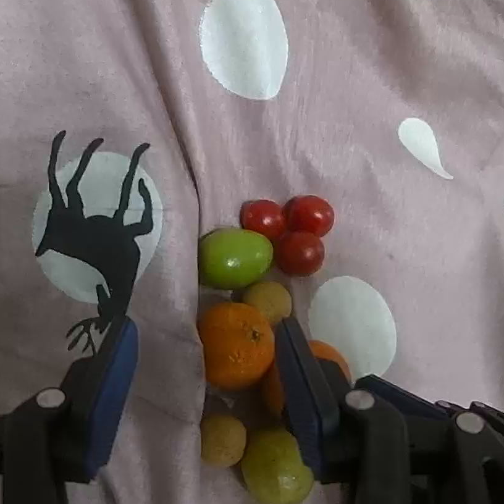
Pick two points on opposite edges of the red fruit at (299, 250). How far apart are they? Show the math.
Physical size ≈ 2.7 cm
Opposite edges: (299, 231), (299, 276)
Size in the image = 276 - 231 = 45 px
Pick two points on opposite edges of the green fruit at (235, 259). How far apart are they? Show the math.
Physical size ≈ 3.3 cm
Opposite edges: (235, 228), (235, 288)
Size in the image = 288 - 228 = 60 px
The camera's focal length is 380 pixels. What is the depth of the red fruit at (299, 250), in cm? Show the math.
Distance = focal length × physical size / size in the image = 380 × 2.7 / 45 = 22.8 cm
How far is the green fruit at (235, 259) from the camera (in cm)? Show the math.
Distance = focal length × physical size / size in the image = 380 × 3.3 / 60 = 20.9 cm
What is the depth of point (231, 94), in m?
0.22
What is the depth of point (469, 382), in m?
0.22
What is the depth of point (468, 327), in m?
0.24
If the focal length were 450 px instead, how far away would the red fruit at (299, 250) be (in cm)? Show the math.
Distance = focal length × physical size / size in the image = 450 × 2.7 / 45 = 27.0 cm
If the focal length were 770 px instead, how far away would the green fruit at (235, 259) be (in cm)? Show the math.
Distance = focal length × physical size / size in the image = 770 × 3.3 / 60 = 42.4 cm
